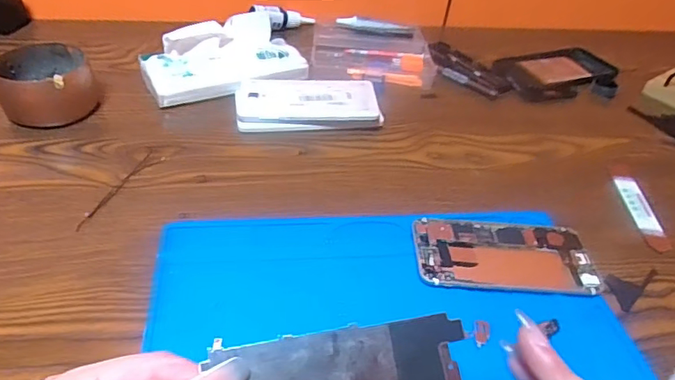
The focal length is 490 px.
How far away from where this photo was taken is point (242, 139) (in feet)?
1.584

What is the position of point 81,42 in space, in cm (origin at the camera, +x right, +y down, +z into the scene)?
(-32.6, -18.8, 61.4)

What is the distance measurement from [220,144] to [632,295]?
367 millimetres

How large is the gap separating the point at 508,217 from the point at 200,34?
373 mm

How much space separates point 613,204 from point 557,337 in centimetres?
17.9

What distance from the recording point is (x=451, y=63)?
2.061 feet

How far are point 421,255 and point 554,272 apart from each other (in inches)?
3.94

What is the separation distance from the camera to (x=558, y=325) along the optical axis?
34.4 centimetres

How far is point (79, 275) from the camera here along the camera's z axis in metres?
0.340

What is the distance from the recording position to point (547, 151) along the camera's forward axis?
1.666 ft

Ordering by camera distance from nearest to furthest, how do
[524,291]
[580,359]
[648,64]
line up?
[580,359] < [524,291] < [648,64]

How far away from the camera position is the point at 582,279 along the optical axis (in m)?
0.374

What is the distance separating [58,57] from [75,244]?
0.841 feet

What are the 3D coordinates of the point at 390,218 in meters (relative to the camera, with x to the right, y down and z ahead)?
(0.043, 0.024, 0.407)

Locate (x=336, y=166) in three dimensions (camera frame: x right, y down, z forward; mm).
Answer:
(-1, -21, 458)

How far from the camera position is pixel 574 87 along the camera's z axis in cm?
60.4

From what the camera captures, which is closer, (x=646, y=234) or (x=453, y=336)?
(x=453, y=336)

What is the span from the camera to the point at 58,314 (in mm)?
315

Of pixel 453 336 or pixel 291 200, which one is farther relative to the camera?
pixel 291 200

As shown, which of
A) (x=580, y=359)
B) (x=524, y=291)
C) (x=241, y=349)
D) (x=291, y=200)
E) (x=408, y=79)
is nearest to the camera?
(x=241, y=349)

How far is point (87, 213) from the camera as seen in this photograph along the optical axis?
0.384m

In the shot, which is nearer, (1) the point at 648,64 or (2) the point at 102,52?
(2) the point at 102,52

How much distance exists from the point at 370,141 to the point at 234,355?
335 mm
